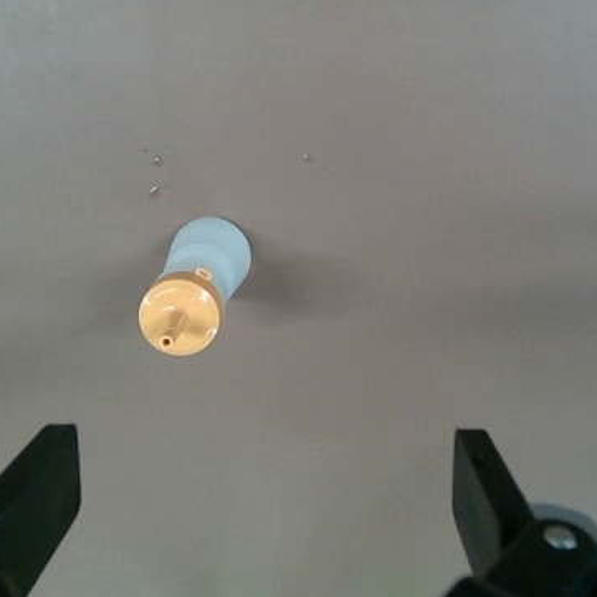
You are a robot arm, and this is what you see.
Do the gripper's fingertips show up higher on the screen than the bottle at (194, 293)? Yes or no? No
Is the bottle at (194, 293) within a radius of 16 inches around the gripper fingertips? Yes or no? Yes
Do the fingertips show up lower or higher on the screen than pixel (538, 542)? Higher
